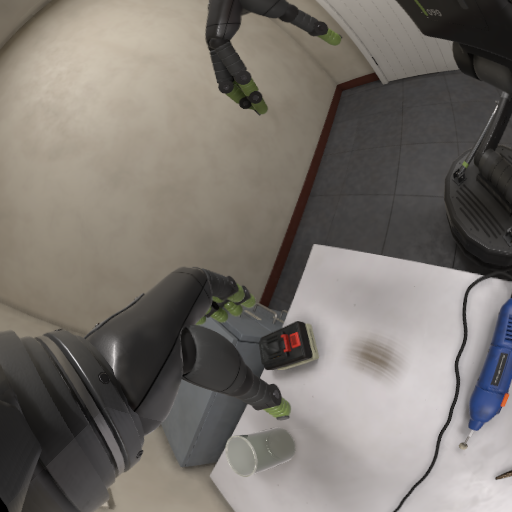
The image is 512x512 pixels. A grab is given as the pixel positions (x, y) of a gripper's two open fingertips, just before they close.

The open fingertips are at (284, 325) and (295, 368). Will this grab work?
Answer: Yes

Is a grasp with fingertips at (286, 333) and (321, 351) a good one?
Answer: No

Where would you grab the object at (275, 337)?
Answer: [[283, 325], [291, 369]]

